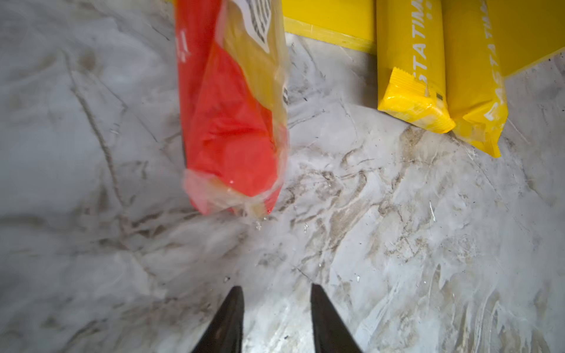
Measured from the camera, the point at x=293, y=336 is 134 millimetres away.
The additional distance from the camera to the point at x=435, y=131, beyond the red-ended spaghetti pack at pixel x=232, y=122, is 124 millimetres.
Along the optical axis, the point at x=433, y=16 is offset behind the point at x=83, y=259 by 87 millimetres.
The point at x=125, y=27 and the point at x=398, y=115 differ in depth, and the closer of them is the point at x=125, y=27.
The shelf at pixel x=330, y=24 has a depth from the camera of 178 millimetres.
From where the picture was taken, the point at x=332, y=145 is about 171 millimetres away.
